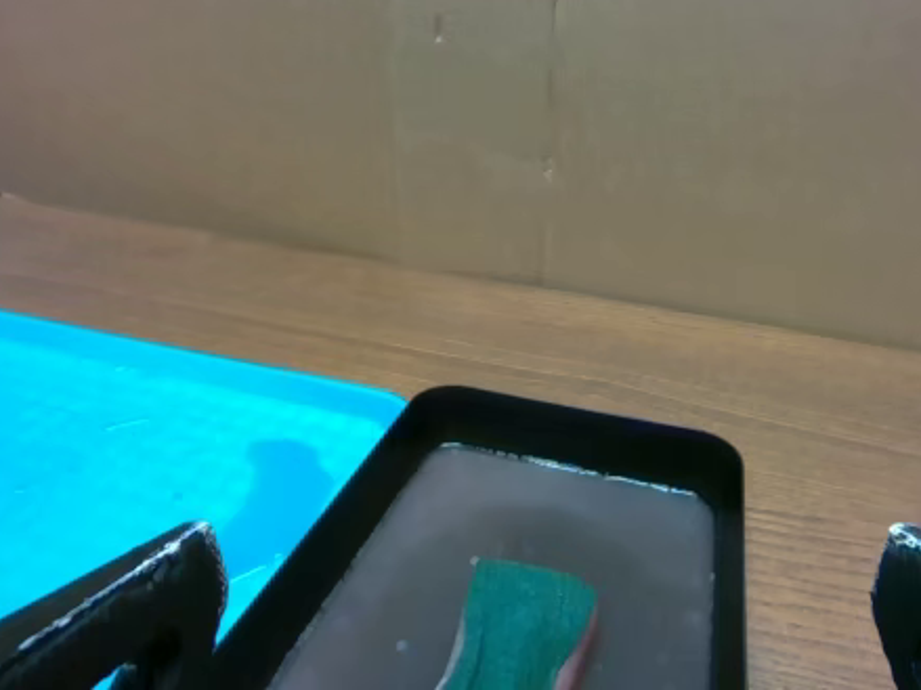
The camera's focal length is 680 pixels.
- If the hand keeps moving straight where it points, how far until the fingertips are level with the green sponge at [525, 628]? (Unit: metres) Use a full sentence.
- Ignoring sideways offset, the green sponge at [525, 628] is ahead of the fingertips along the approach axis by 0.135 metres.
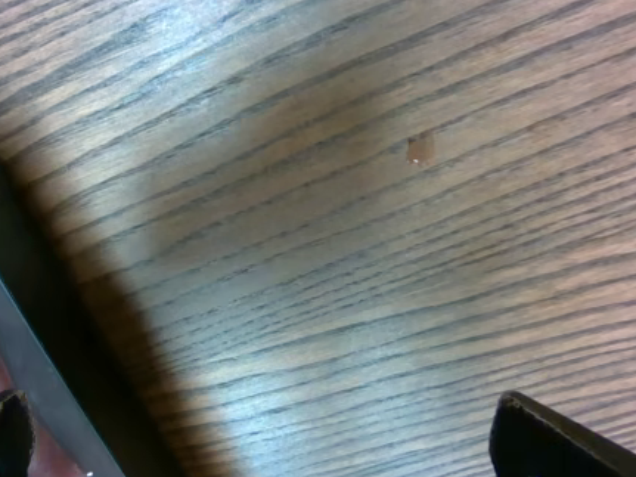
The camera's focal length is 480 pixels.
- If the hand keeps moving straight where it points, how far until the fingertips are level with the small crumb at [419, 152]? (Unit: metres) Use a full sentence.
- Ignoring sideways offset, the small crumb at [419, 152] is ahead of the fingertips along the approach axis by 0.083 metres.
